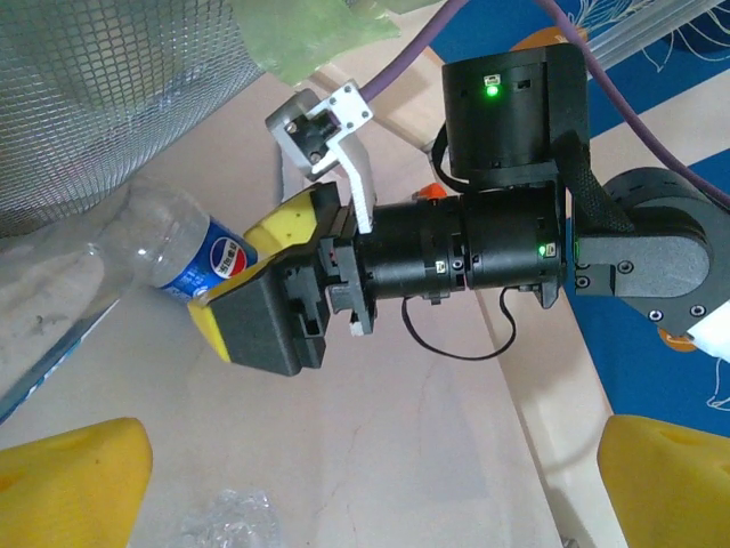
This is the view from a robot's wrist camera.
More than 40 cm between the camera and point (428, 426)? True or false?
true
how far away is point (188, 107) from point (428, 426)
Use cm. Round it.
41 cm
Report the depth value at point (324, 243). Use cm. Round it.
22 cm
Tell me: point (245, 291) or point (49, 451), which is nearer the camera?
point (49, 451)
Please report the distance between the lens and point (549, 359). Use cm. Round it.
76 cm
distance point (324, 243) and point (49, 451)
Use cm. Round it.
16 cm
